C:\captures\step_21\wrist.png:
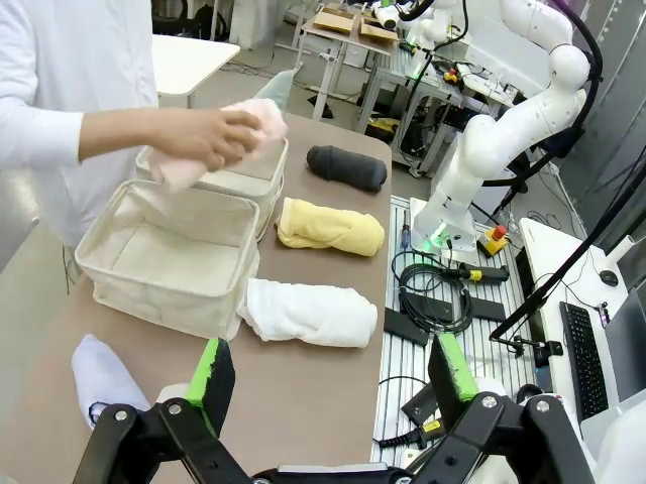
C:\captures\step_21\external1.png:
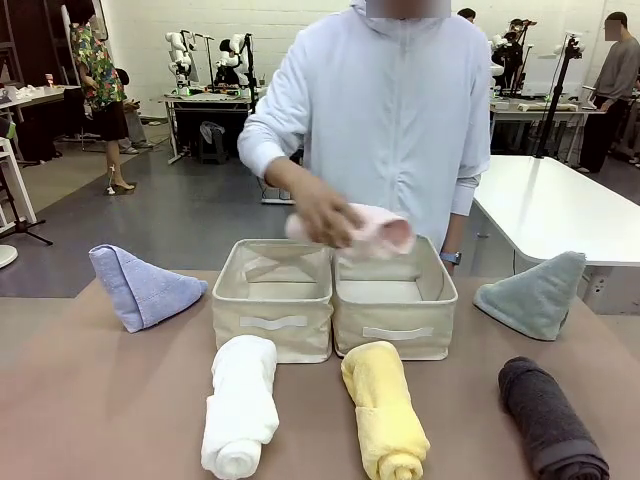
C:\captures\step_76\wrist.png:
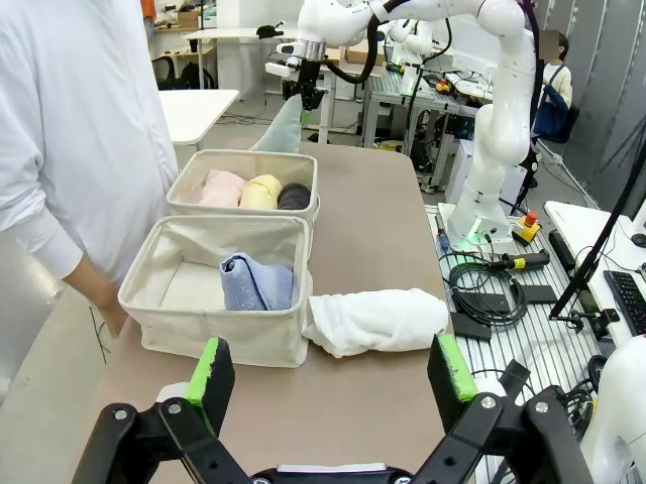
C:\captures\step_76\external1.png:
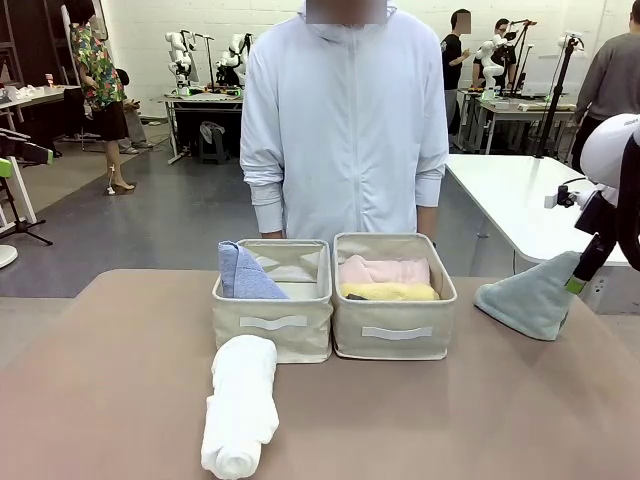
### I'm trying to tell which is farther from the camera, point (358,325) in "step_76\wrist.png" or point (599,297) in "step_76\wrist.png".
Point (599,297) in "step_76\wrist.png".

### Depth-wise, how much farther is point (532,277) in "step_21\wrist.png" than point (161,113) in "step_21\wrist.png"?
64.6 cm.

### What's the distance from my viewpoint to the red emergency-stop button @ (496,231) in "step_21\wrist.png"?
109.3 cm.

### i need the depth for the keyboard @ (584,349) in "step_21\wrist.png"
84.9 cm.

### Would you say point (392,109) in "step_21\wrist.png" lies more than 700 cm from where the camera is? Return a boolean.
False

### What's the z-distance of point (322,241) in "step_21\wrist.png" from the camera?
75.9 cm.

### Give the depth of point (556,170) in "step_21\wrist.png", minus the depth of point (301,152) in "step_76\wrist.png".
219.5 cm.

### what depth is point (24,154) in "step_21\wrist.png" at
39.0 cm.

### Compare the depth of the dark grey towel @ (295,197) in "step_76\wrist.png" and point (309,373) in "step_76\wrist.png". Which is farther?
The dark grey towel @ (295,197) in "step_76\wrist.png".

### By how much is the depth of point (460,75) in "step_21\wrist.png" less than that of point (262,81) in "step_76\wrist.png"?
191.8 cm.

